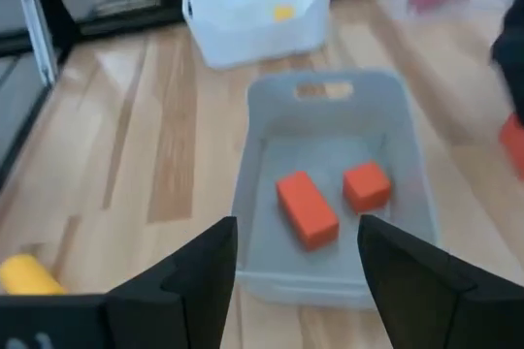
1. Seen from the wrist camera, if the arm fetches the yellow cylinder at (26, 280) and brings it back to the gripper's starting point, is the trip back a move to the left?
no
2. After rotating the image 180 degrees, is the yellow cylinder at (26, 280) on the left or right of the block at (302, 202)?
right
